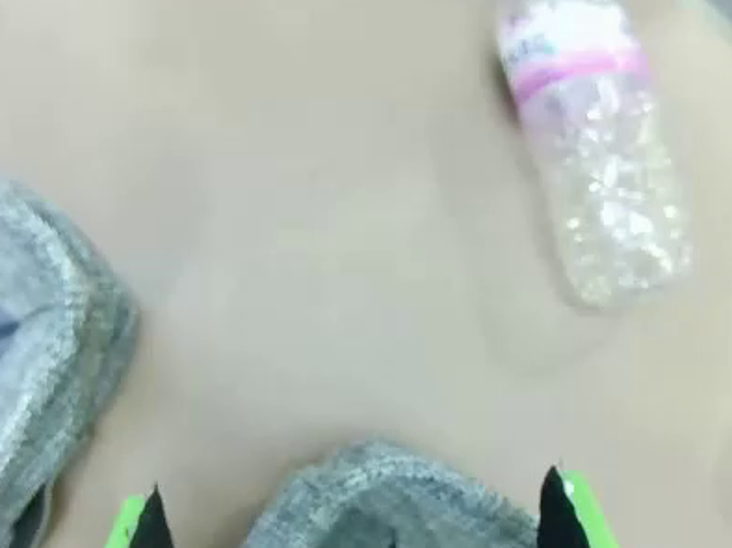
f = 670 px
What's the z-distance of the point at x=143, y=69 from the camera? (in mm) 261mm
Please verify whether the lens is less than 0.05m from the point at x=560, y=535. no
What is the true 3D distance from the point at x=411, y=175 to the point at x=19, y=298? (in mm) 158mm
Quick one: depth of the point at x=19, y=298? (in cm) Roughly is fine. 23cm
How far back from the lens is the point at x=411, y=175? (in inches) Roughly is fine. 11in
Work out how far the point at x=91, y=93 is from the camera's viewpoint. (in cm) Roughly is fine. 26cm
